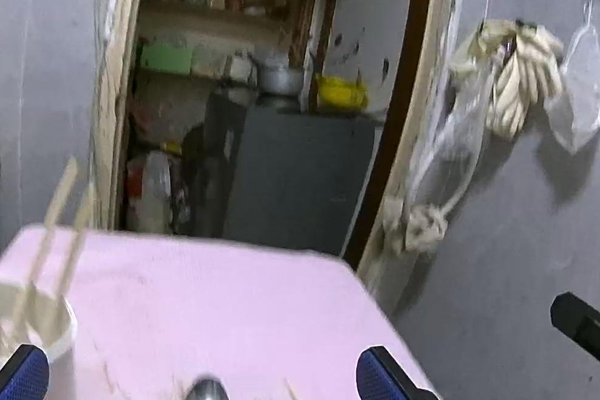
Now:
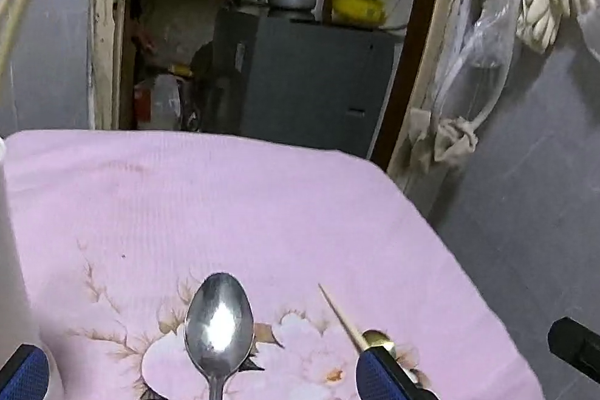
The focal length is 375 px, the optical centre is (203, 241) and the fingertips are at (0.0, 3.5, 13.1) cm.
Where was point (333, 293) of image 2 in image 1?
[296, 386]
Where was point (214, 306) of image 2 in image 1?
out of view
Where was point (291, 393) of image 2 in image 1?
out of view
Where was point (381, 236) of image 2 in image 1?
[344, 334]
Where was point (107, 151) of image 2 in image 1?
[111, 257]
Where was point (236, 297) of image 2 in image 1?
[219, 395]
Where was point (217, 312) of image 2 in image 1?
out of view
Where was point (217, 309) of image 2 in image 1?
out of view
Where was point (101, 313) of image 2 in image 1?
out of view
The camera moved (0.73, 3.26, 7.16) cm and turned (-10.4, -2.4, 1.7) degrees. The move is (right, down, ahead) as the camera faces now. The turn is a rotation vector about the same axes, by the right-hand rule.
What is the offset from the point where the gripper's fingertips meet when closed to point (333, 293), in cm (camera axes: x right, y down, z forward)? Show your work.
Same point in image 1: (296, 386)
Lens distortion: too large to triangulate
Estimated depth ≈ 24.9 cm
Right of the camera ≈ 9.1 cm
Down from the camera ≈ 3.6 cm
From the fingertips = (right, down, depth) - fingertips = (9.1, 3.6, 24.9) - (0.0, 3.5, 13.1) = (9.1, 0.1, 11.8) cm
Between the fingers? no
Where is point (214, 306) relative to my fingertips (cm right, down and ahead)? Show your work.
Same point in image 1: out of view, so can't triangulate
Estimated depth ≈ 19.6 cm
Right of the camera = (x - centre x) * depth / focal length = (214 - 203) * 19.6 / 375 = 0.6 cm
Down from the camera = (y - centre y) * depth / focal length = (306 - 241) * 19.6 / 375 = 3.4 cm
From the fingertips = (right, down, depth) - fingertips = (0.6, 3.4, 19.6) - (0.0, 3.5, 13.1) = (0.6, -0.1, 6.5) cm
Between the fingers? no
